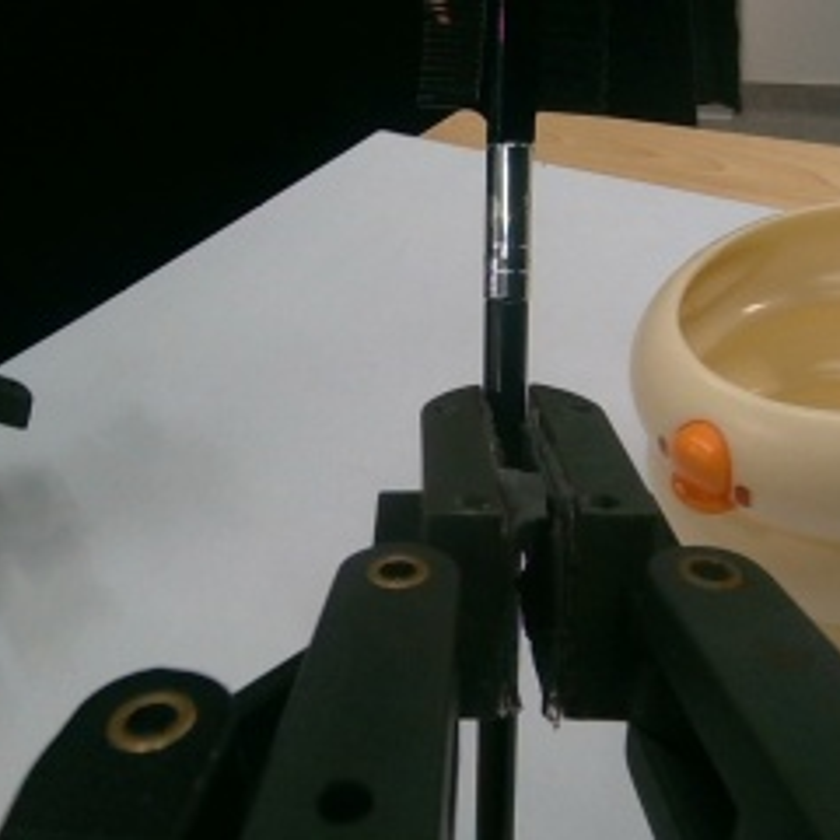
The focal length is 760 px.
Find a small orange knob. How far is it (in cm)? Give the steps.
Location: (698, 446)
Edges: (696, 421), (706, 511)
Apparent size = sqrt((706 - 696)^2 + (511 - 421)^2) = 91 px
Physical size: about 2.1 cm
Distance = focal length * physical size / apparent size = 760 * 2.1 / 91 = 17.5 cm
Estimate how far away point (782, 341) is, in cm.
21.6
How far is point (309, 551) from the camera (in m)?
0.31
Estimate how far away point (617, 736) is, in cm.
21.5
